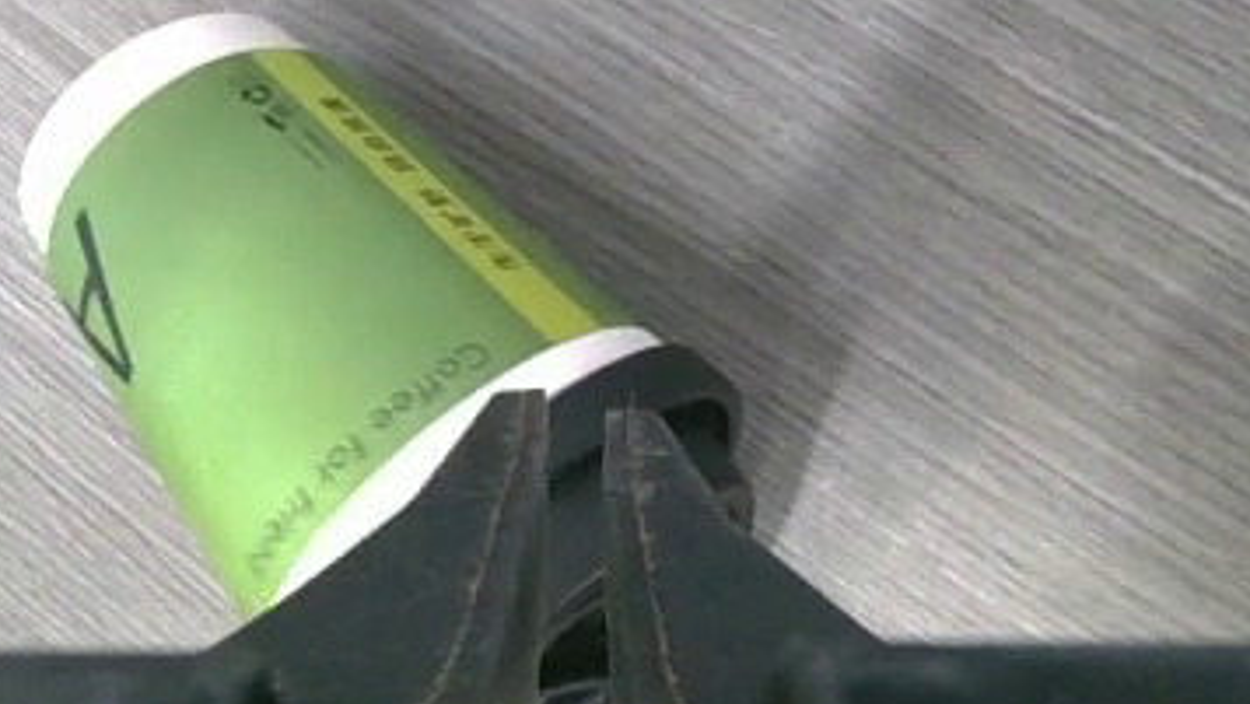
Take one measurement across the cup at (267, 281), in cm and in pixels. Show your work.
Real size ≈ 6.5 cm
Edges: (109, 380), (454, 166)
Size in the image = √((454 - 109)² + (380 - 166)²) = 406 px
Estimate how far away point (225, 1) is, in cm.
28.6
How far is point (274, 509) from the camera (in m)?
0.189
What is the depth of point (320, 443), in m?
0.188
